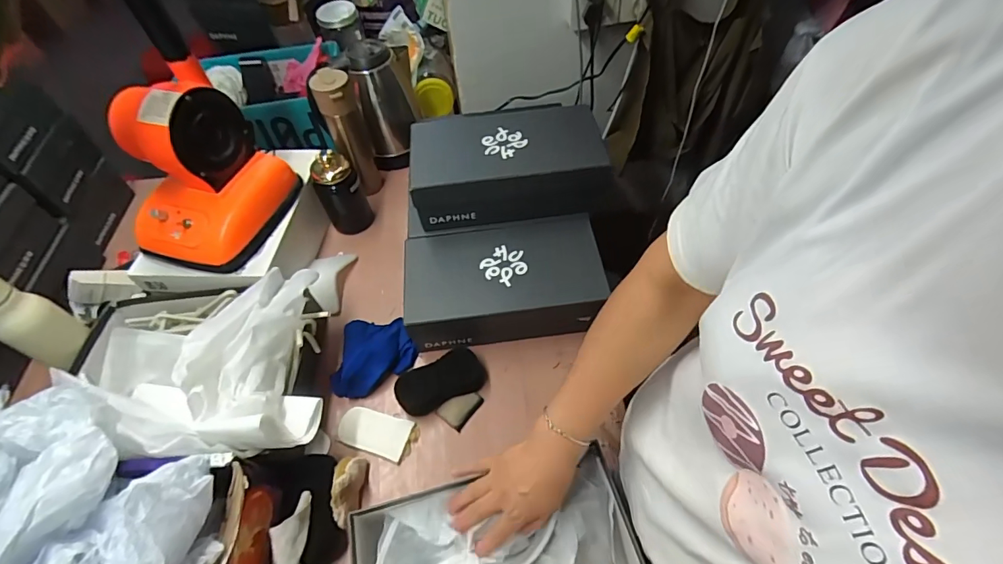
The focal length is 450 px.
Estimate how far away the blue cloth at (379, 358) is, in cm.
68.8
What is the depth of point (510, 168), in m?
0.674
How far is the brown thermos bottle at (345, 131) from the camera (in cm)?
83.4
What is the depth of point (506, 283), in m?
0.663
